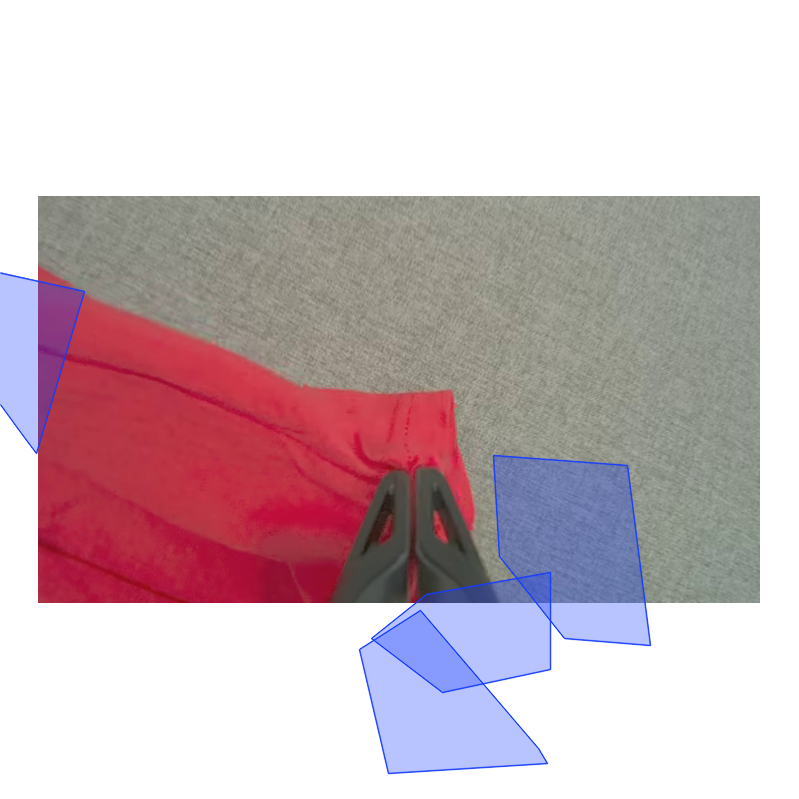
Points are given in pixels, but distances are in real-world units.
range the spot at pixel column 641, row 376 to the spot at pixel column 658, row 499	4.7 cm.
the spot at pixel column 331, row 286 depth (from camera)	16.5 cm.
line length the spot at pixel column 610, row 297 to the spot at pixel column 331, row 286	10.8 cm.
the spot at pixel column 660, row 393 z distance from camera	18.4 cm.
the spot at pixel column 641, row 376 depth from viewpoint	18.3 cm.
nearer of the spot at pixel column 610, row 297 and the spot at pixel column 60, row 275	The spot at pixel column 60, row 275.
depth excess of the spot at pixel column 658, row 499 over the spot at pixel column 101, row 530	4.1 cm.
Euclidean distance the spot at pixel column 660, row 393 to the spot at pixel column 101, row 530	19.9 cm.
